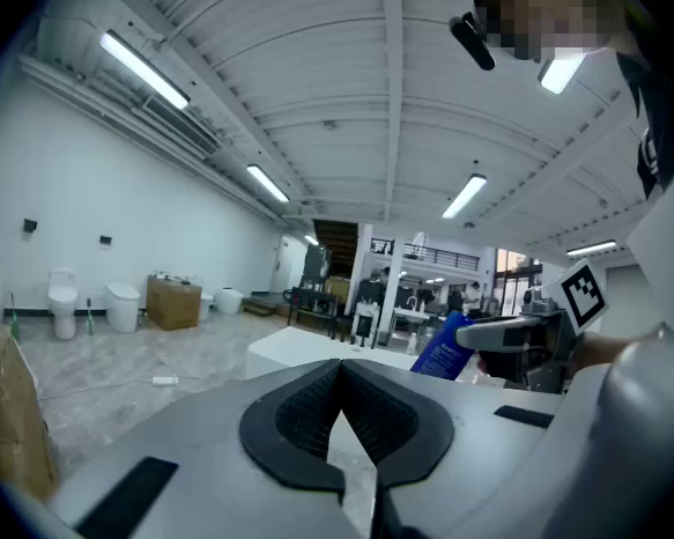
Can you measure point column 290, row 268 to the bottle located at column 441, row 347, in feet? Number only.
19.6
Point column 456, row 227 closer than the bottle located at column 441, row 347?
No
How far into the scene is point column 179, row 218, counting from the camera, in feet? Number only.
7.9
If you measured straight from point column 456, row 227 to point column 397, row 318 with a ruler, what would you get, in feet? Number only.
8.4
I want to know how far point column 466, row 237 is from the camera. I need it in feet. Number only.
11.6
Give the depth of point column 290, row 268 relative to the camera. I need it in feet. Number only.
19.3
